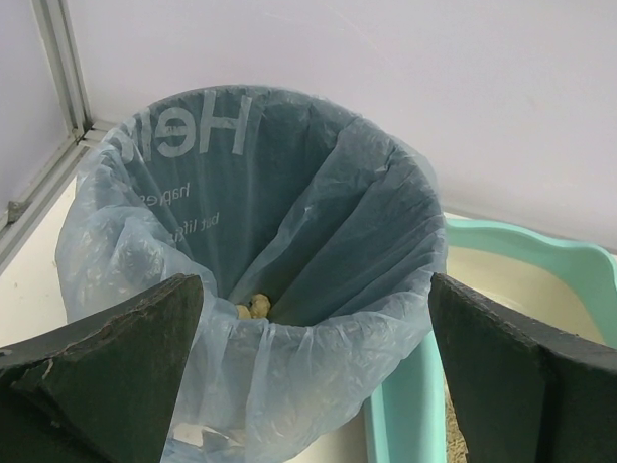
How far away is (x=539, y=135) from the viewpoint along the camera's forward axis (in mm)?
631

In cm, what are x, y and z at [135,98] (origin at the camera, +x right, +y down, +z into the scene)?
(-28.5, -22.0, 65.2)

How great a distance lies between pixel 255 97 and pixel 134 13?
1.140 feet

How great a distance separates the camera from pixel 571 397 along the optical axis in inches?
2.58

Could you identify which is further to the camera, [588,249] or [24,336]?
[588,249]

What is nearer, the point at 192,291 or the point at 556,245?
the point at 192,291

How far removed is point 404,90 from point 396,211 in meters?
0.346

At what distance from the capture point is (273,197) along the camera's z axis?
403 mm

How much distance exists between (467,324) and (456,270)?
1.607 feet

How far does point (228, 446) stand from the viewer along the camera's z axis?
0.285 m

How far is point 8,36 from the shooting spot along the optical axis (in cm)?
50.0

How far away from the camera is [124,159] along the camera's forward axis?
10.30 inches

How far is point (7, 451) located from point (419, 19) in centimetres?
59.4

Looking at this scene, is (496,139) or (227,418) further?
(496,139)

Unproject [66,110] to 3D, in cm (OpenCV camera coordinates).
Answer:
(-40.0, -19.9, 65.0)

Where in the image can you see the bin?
(322,323)

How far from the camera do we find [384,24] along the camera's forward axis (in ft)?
1.750

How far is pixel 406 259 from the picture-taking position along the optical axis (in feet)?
0.931
